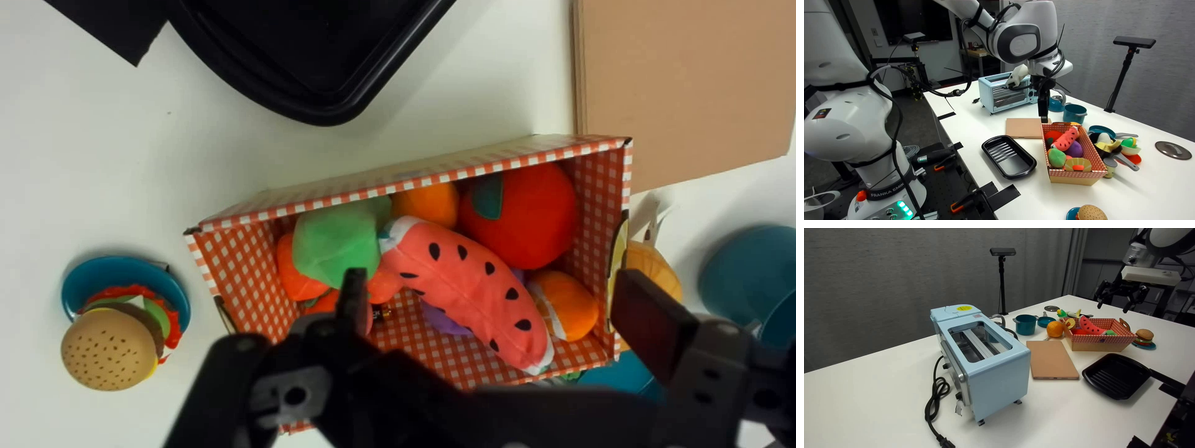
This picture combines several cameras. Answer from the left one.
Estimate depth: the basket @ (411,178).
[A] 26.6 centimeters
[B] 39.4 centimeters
A
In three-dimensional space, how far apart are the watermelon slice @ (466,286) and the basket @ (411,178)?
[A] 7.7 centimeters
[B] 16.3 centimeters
A
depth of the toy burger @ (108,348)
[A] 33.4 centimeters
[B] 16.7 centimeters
A
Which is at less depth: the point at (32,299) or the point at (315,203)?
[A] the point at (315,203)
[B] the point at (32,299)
A
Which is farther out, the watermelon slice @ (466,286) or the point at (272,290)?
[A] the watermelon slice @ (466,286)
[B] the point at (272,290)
B
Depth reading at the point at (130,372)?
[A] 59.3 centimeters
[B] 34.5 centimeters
B
